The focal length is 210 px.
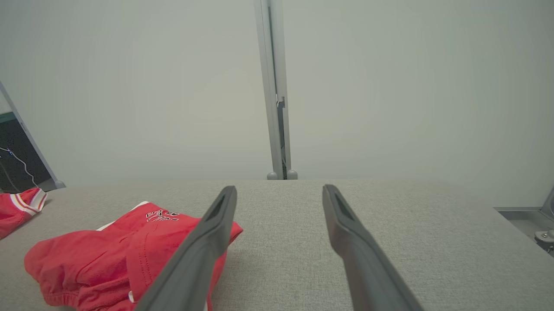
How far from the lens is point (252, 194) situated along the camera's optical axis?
42.7cm

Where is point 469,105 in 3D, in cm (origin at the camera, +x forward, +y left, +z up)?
(61.1, -57.2, 20.2)

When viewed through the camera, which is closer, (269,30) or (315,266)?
(315,266)

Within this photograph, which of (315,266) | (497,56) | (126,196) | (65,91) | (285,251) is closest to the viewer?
(315,266)

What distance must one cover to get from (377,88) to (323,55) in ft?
0.612

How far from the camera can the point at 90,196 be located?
0.486 meters

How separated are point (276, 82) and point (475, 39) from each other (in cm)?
54.7

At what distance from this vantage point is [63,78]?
2.303 feet

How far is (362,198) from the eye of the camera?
0.386 meters

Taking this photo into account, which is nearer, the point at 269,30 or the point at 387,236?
the point at 387,236

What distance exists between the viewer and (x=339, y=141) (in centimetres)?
71.9

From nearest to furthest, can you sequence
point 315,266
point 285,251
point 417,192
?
point 315,266 → point 285,251 → point 417,192

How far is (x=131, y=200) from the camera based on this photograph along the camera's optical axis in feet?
1.460

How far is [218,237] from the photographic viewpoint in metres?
0.081

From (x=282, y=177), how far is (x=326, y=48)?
445 mm

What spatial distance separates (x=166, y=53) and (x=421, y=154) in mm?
873

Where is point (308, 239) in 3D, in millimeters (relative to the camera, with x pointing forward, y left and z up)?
(298, -45, -94)

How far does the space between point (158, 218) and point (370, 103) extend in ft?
2.084

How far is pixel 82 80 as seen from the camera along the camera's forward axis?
70.2 cm

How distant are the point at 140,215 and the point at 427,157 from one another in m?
0.818

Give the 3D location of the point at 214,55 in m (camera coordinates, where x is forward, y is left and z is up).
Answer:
(0.631, 0.185, 0.351)

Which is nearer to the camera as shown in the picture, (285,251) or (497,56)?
(285,251)

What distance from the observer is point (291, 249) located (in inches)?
11.19
